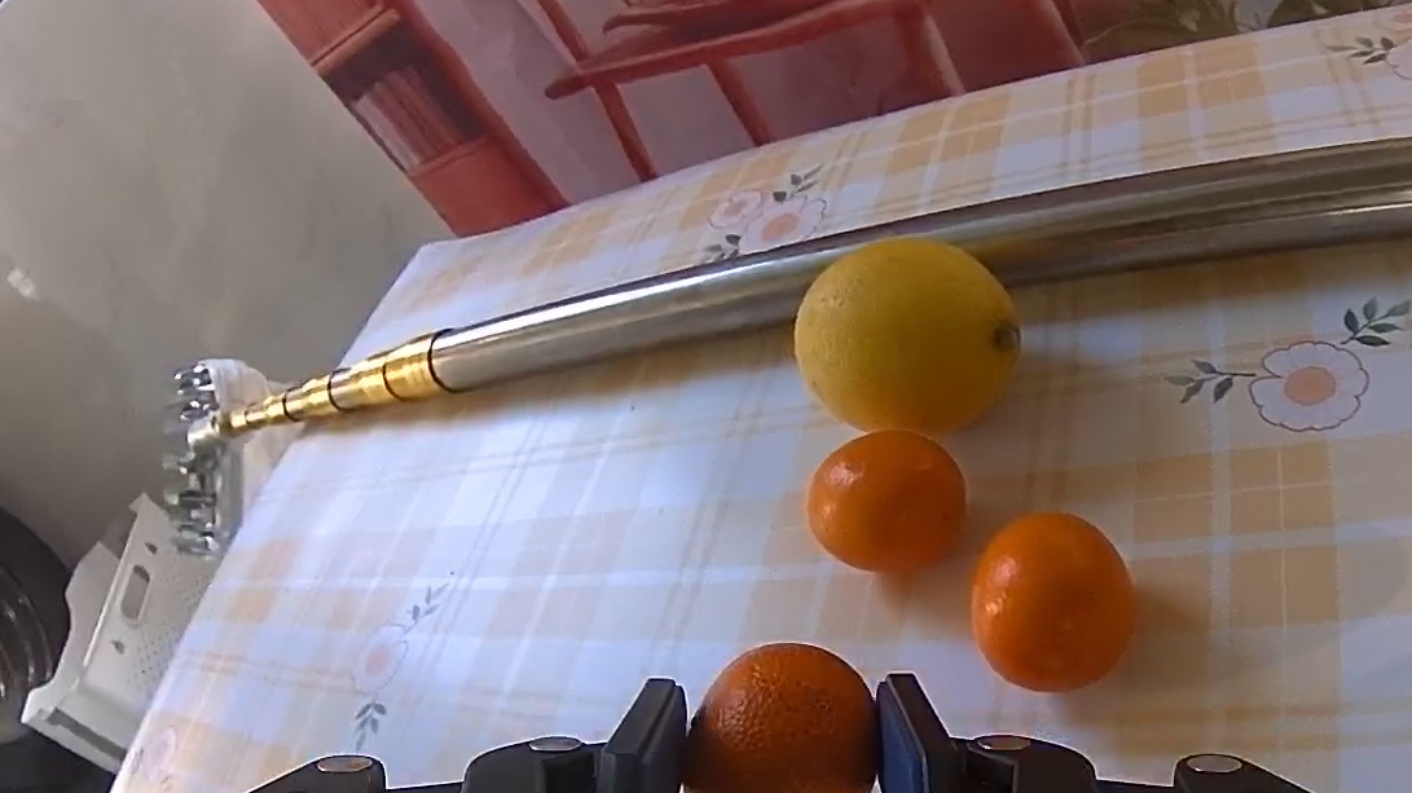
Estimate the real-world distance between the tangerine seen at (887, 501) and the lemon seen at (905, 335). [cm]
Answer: Approx. 4.2 centimeters.
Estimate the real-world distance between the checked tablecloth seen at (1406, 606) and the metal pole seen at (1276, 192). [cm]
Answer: Approx. 11.9 centimeters.
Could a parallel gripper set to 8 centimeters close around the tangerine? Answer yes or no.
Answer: Yes.
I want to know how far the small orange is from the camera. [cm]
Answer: Approx. 12.5 centimeters.
